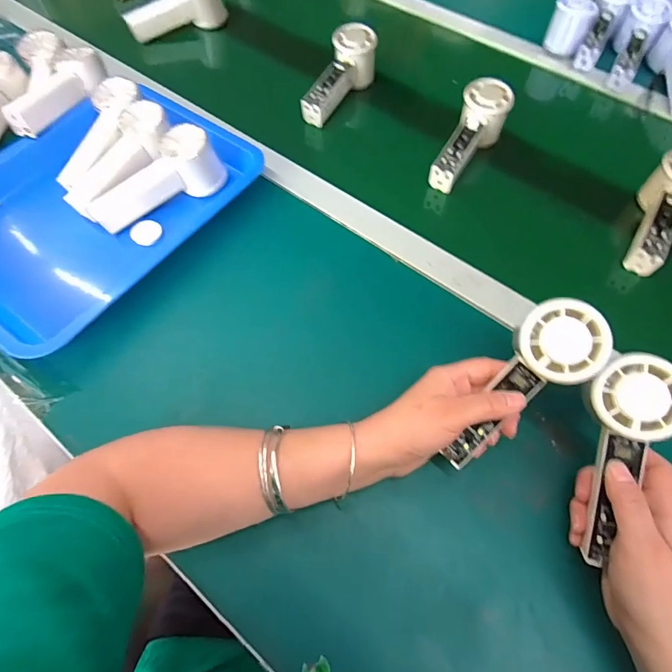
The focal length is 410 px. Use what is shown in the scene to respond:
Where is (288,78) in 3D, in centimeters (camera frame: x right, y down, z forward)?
(-9.0, -49.5, 79.0)

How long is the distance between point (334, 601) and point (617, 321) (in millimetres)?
826

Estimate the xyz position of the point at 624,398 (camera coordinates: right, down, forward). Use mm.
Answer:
(200, 43, 282)

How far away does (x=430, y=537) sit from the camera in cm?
33.6

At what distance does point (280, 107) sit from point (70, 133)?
1.423 feet

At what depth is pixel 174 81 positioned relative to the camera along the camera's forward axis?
71.8 centimetres

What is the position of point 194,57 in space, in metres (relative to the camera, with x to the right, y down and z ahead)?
(-0.243, -0.479, 0.710)

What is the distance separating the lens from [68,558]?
0.206 m

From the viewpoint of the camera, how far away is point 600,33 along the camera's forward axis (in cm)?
59.9

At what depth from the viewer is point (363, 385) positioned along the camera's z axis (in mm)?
471

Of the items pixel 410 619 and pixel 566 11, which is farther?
pixel 566 11

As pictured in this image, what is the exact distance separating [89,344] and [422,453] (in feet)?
1.082

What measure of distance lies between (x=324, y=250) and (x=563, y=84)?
0.531m

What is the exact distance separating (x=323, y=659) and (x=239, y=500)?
0.126 meters

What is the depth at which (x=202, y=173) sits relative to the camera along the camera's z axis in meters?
0.470

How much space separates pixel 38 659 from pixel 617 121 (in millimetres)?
835

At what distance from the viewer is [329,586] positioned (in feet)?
1.049

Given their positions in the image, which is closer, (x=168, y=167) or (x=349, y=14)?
(x=168, y=167)

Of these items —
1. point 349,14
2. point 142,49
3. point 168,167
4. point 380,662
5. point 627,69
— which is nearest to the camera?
point 380,662

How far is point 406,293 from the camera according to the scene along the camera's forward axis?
46.5 cm

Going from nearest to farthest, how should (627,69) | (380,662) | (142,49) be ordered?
(380,662)
(627,69)
(142,49)

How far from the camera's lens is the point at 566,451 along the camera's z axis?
35.4 cm

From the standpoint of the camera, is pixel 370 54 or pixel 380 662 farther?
pixel 370 54
